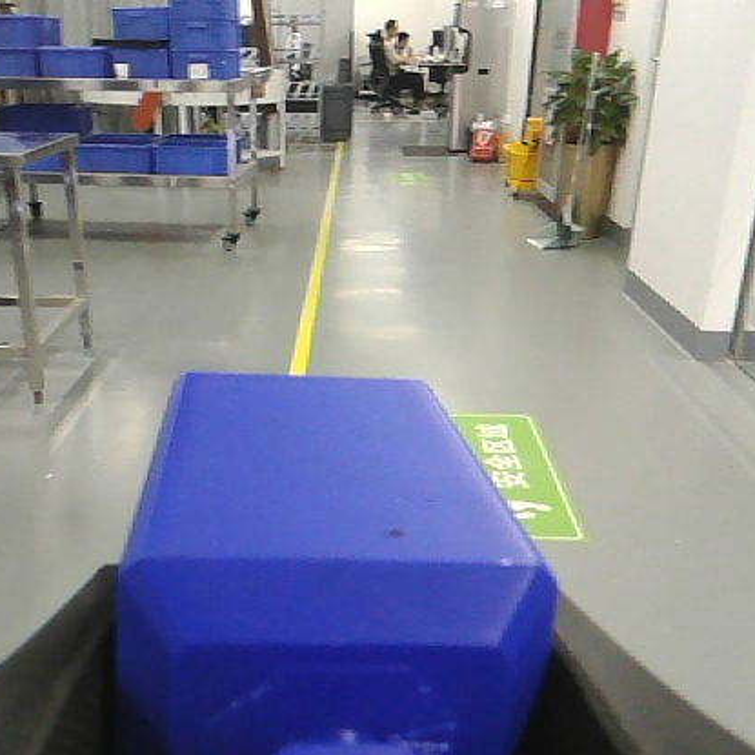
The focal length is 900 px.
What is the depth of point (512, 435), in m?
2.674
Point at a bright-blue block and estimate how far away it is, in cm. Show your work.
Pixel: (317, 546)
Endpoints: (117, 622), (555, 622)
Apparent size = 555 - 117 = 438 px
True size ≈ 4.6 cm
Distance from the camera = focal length * true size / apparent size = 900 * 4.6 / 438 = 9.5 cm
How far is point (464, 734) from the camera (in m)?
0.089
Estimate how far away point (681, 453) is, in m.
2.563
